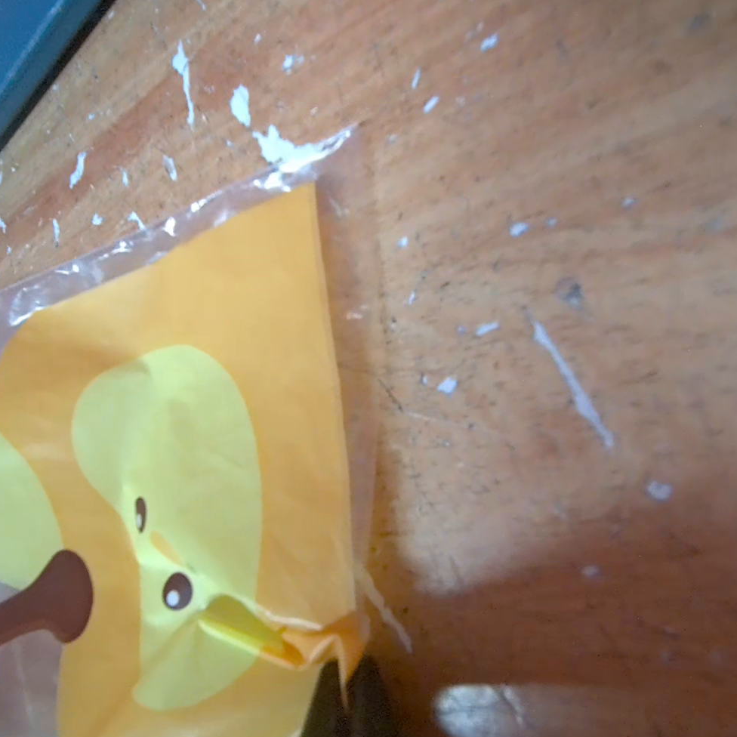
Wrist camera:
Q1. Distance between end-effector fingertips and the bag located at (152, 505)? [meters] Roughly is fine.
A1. approx. 0.06 metres

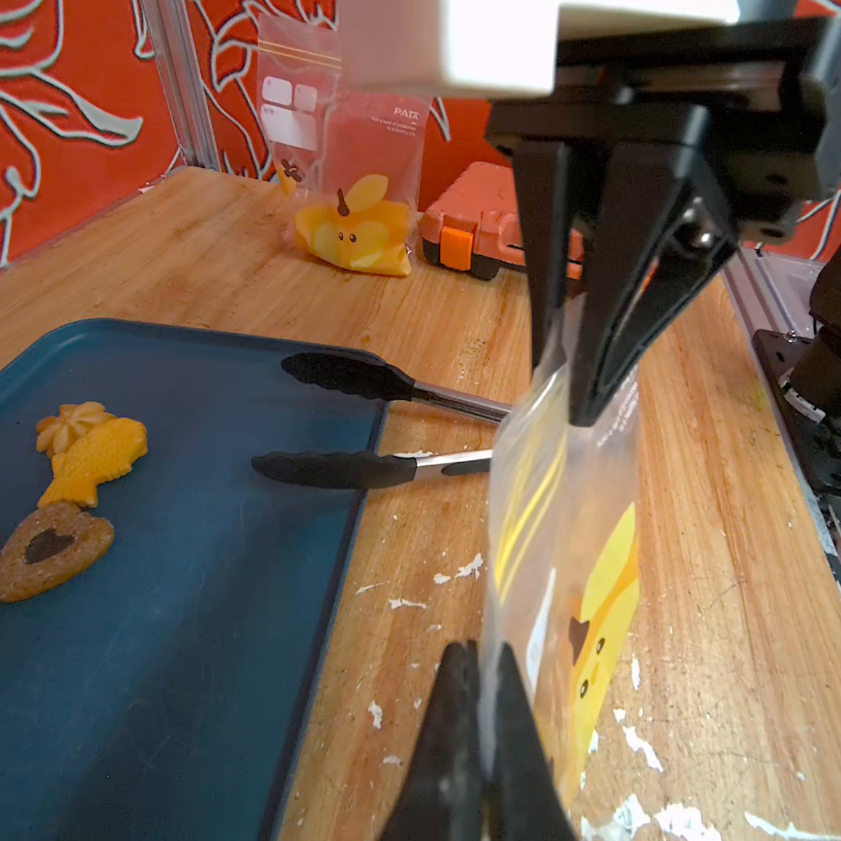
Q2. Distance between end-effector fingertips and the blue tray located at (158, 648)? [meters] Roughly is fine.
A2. approx. 0.23 metres

